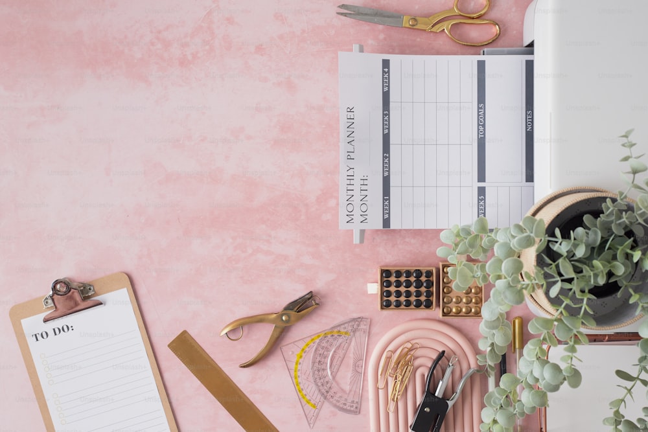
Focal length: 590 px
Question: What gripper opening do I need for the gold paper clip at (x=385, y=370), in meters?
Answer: 0.010 meters

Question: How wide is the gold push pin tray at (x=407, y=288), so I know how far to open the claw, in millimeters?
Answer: 68 millimeters

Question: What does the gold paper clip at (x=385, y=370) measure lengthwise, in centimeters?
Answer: 5.0 centimeters

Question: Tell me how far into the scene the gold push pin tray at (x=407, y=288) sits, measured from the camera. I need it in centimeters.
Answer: 72.7 centimeters

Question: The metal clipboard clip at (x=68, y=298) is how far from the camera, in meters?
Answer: 0.737 meters

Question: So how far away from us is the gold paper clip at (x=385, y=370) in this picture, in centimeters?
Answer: 73.0 centimeters

